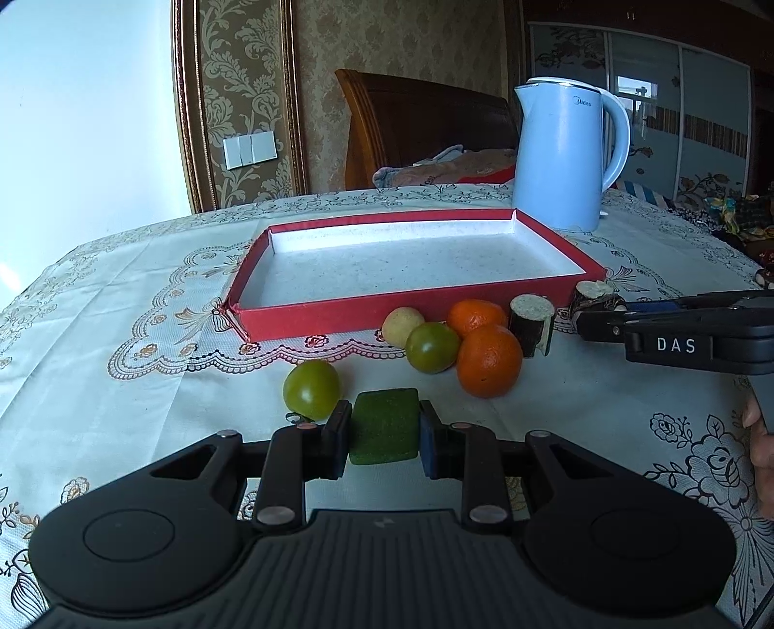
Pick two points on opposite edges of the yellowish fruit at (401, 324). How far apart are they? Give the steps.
Actual size ≈ 3.0 cm
Edge pixels: (388, 342), (414, 309)
Size in the image = √((414 - 388)² + (342 - 309)²) = 42 px
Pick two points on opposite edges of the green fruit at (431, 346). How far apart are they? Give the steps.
Actual size ≈ 3.3 cm
Edge pixels: (424, 373), (439, 322)
Size in the image = √((439 - 424)² + (373 - 322)²) = 53 px
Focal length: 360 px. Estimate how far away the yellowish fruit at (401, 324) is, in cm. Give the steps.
Distance = focal length × actual size / size in the image = 360 × 3.0 / 42 = 25.7 cm
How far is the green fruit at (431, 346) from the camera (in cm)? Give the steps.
Distance = focal length × actual size / size in the image = 360 × 3.3 / 53 = 22.4 cm
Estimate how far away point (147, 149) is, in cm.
71.1
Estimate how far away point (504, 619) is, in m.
0.035
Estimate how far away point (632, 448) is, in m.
0.162
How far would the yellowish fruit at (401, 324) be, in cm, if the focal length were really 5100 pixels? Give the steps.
Distance = focal length × actual size / size in the image = 5100 × 3.0 / 42 = 364.3 cm
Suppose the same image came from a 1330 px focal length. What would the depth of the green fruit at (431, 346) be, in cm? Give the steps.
Distance = focal length × actual size / size in the image = 1330 × 3.3 / 53 = 82.8 cm
